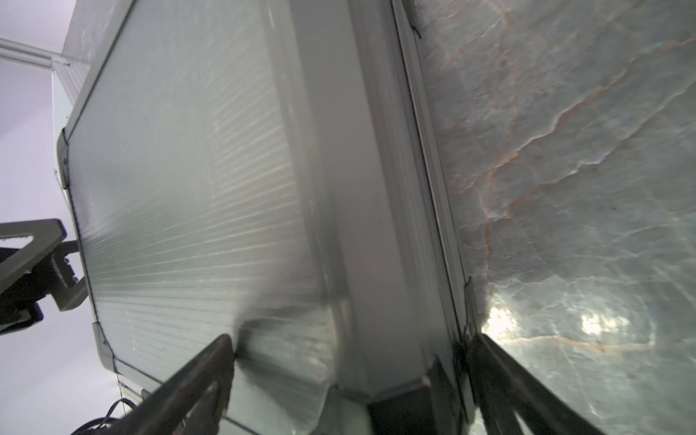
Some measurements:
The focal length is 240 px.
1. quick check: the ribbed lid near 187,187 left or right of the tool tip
Left
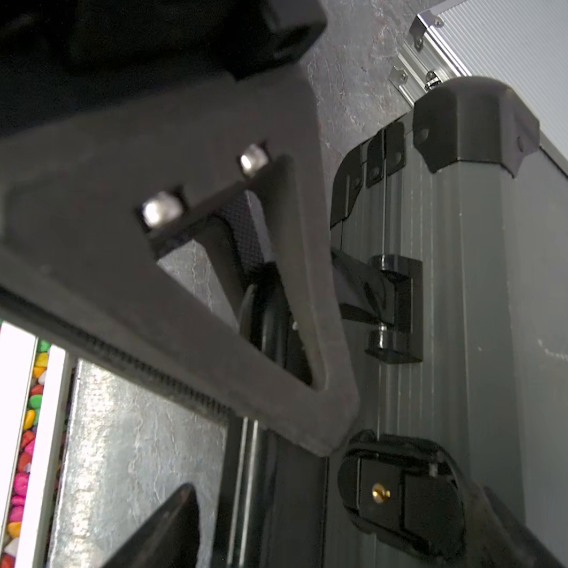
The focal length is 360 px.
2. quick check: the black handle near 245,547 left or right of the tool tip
Left
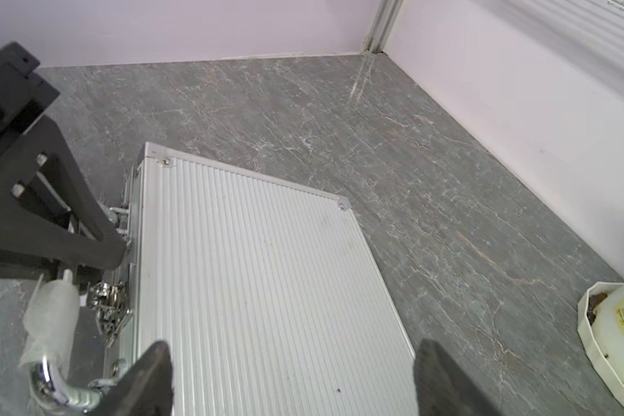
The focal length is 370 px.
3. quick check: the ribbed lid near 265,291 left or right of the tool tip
Left
